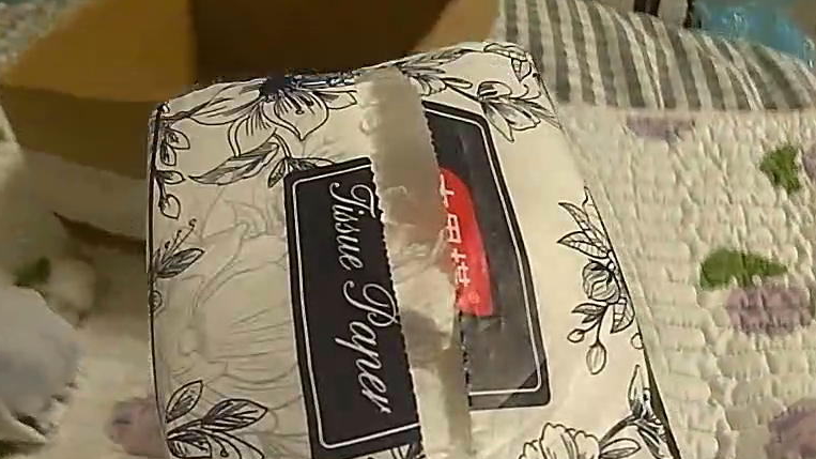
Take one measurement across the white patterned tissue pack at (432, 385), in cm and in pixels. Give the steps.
True size: about 7.3 cm
Opposite edges: (163, 429), (642, 352)
Size in pixels = sqrt((642 - 163)^2 + (429 - 352)^2) = 485 px
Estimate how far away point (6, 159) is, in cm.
39.4
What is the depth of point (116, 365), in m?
0.29
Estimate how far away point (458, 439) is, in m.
0.09
